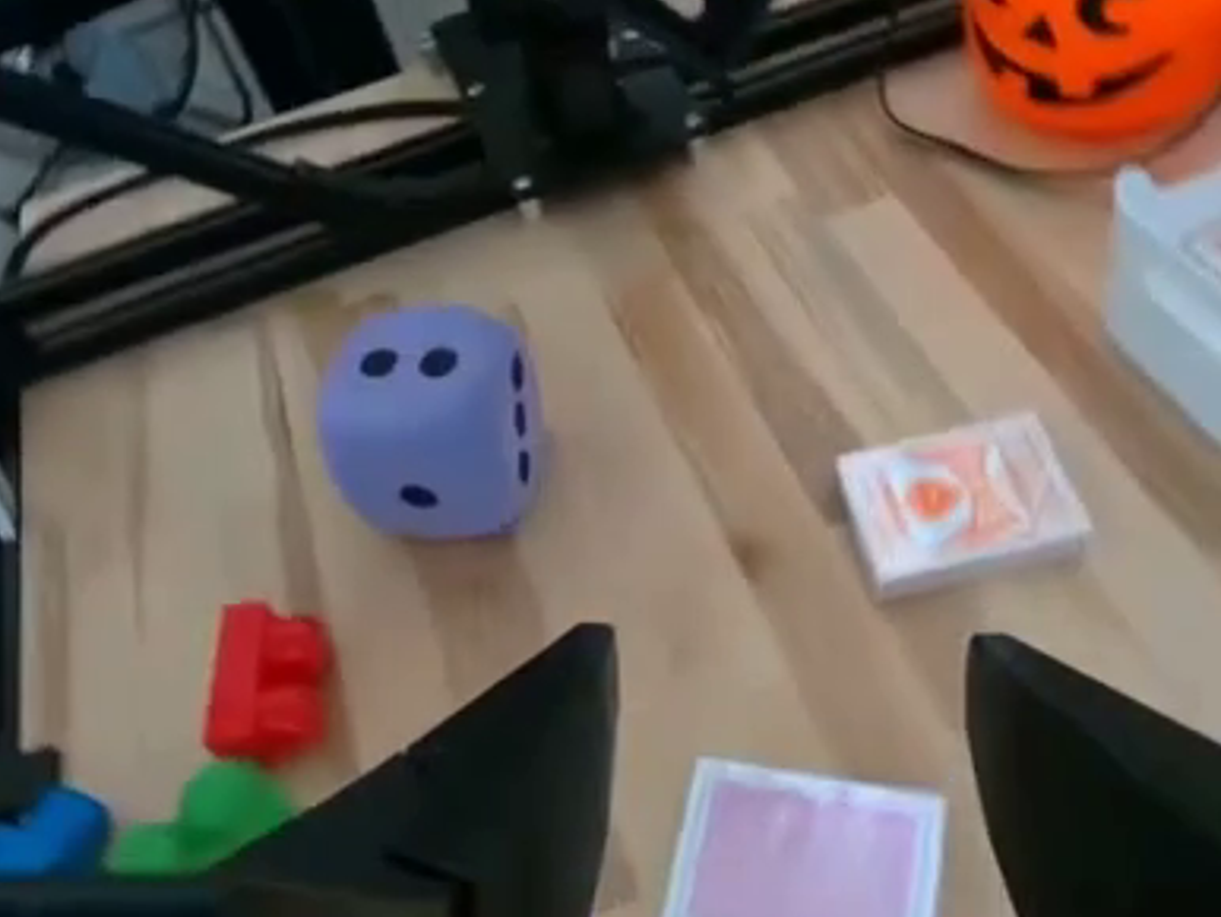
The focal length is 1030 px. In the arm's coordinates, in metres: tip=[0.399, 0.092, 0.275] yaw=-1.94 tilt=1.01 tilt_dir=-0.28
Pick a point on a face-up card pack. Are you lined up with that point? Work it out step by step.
Face-up card pack: at (963, 504)
Where the gripper would land if it went straight down: below the image
Gap right in the image ≈ 0.064 m
Gap up in the image ≈ 0.208 m
Image right, in the arm's axes = (cos(yaw), sin(yaw)) = (cos(-1.94), sin(-1.94)) = (-0.361, -0.933)
Image up, in the arm's axes = (-sin(yaw), cos(yaw)) = (0.933, -0.361)
Move = gap right × image right + gap up × image up = 0.064 × (-0.361, -0.933) + 0.208 × (0.933, -0.361) = (0.171, -0.135) m
Target = tip + move = (0.399, 0.092) + (0.171, -0.135) = (0.570, -0.043) m
Length of the move = √(0.171² + (-0.135)²) = 0.218 m
Lined up (within 0.02 m)? 0.218 ≥ 0.02, so no
